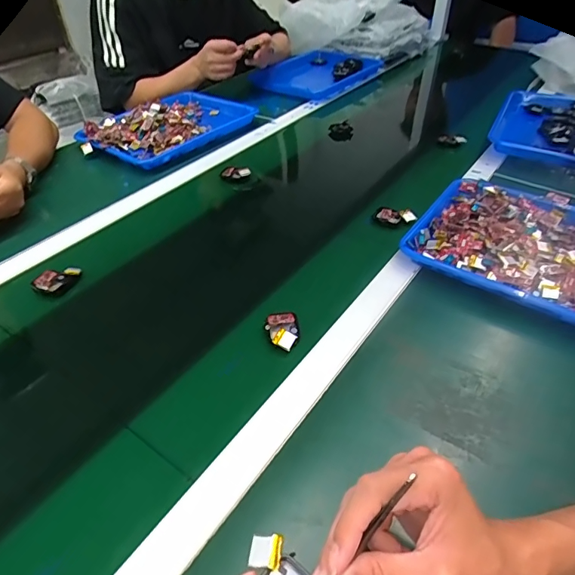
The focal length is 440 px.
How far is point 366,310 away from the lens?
64.9 centimetres

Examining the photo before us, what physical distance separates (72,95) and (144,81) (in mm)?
1165

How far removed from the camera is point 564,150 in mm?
781

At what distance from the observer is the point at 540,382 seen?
0.459 m

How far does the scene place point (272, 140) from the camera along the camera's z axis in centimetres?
230.5

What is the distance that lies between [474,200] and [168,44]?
2.956ft

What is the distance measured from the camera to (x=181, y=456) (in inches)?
15.96

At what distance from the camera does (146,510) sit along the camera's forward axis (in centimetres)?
37.0

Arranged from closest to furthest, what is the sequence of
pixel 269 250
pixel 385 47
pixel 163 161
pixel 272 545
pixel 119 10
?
1. pixel 272 545
2. pixel 163 161
3. pixel 119 10
4. pixel 385 47
5. pixel 269 250

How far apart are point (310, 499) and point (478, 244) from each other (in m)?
0.388

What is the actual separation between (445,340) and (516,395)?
0.093 m

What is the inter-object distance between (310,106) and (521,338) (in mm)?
744

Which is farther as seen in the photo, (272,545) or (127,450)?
(127,450)

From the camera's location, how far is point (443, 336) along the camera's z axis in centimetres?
51.4

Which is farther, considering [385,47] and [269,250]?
[269,250]

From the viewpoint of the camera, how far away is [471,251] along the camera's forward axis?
0.569 m

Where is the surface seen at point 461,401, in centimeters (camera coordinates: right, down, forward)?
(17.3, 11.4, 44.0)

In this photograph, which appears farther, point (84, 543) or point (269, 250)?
point (269, 250)

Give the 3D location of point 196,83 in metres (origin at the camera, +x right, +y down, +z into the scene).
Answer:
(-0.220, -0.495, 1.069)

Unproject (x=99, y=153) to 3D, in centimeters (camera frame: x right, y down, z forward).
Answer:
(-37.3, -26.5, 87.4)

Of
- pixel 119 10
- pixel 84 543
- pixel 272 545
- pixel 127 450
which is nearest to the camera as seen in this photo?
pixel 272 545

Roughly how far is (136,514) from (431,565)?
0.788 feet

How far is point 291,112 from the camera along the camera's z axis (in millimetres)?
1015
